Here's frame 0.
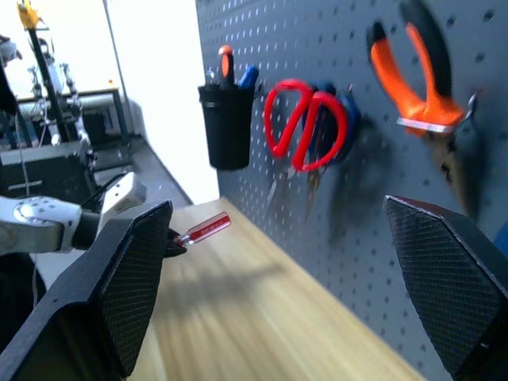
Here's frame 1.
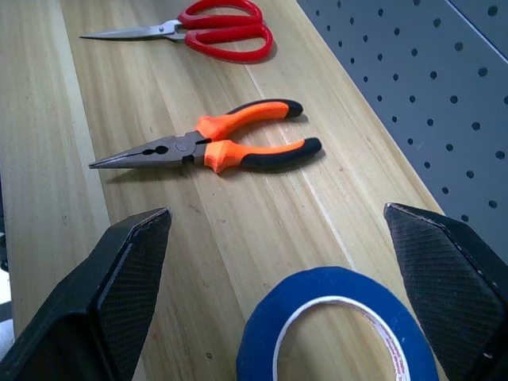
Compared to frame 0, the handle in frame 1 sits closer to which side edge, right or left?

left

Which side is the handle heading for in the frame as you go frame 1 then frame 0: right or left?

right

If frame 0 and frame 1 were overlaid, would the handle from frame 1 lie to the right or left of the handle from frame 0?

left

